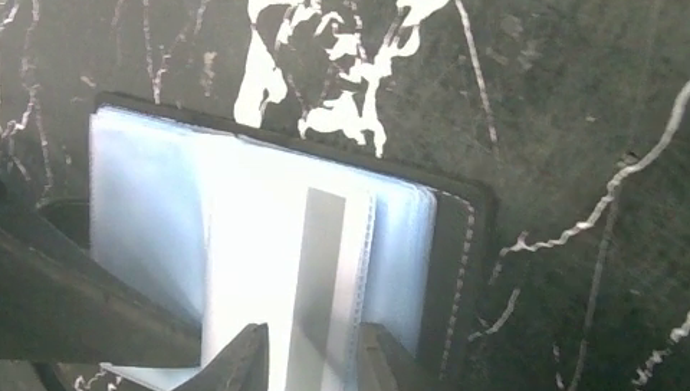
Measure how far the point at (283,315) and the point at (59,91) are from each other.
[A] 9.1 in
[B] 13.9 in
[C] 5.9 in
C
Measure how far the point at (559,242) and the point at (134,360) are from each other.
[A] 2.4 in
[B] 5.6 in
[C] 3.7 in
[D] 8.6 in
B
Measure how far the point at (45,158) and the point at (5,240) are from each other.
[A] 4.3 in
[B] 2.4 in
A
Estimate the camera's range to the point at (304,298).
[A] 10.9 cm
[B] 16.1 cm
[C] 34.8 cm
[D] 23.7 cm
B
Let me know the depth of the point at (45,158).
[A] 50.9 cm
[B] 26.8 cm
B
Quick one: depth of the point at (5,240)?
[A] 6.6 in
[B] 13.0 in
A
